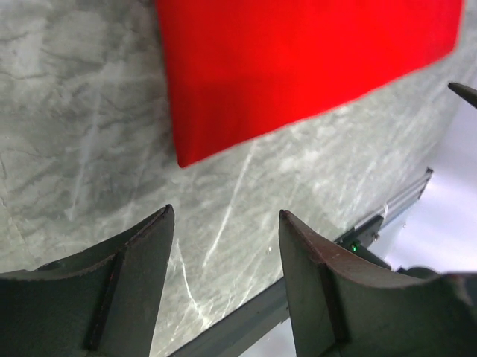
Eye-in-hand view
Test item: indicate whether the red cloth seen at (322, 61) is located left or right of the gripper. Right
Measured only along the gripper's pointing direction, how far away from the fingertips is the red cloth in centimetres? 8.7 centimetres
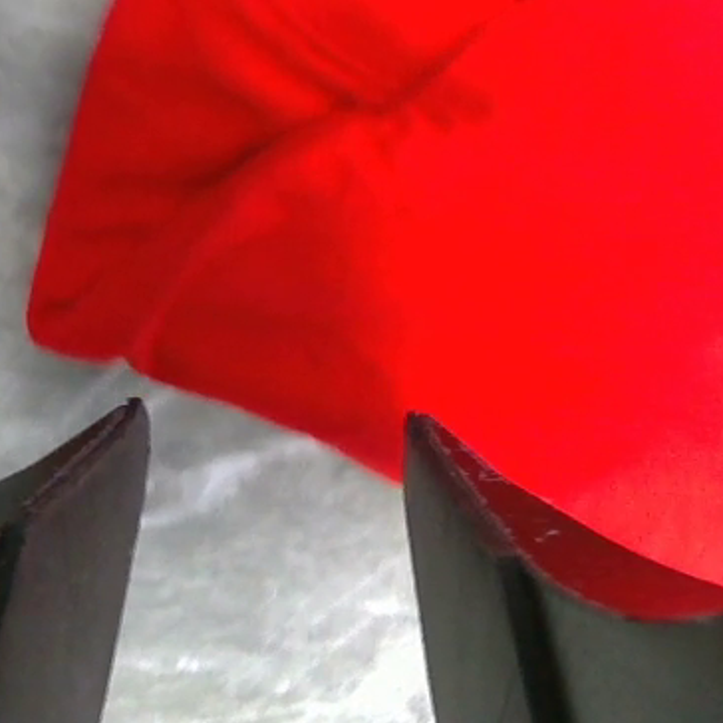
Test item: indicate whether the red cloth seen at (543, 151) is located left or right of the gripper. Right
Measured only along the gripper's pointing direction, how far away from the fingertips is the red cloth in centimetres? 4.9 centimetres
